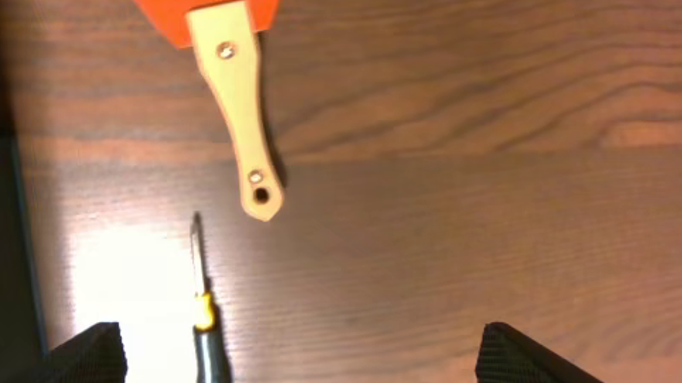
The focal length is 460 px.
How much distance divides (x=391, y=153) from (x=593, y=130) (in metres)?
0.145

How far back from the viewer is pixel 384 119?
0.300 m

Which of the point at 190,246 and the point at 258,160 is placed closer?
the point at 258,160

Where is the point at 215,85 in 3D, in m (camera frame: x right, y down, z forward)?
(-0.072, -0.061, 0.259)

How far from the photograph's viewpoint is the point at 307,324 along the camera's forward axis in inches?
12.87

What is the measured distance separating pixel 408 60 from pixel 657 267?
26.0 cm

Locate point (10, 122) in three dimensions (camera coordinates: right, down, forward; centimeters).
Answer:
(-19.5, -4.1, 25.3)

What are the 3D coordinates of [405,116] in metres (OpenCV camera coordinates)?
(0.041, -0.048, 0.302)

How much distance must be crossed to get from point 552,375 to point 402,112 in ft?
0.784

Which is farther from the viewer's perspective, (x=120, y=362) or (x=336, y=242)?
(x=336, y=242)

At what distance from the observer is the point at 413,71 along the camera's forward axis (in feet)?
0.970

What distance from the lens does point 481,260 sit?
34.2 cm

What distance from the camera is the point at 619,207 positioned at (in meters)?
0.354

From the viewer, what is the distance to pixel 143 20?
0.255m

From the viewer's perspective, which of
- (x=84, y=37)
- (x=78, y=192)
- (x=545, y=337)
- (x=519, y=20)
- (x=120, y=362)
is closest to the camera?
(x=120, y=362)

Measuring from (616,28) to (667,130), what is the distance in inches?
3.38

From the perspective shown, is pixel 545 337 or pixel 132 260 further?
pixel 545 337

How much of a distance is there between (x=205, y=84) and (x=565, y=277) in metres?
0.295

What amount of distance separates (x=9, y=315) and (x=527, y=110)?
1.138 feet

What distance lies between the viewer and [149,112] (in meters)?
0.268

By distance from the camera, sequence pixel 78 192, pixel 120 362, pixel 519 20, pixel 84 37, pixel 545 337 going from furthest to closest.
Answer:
pixel 545 337 → pixel 519 20 → pixel 78 192 → pixel 84 37 → pixel 120 362

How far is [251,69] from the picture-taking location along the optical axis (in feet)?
0.854

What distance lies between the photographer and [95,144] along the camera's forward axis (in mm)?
266
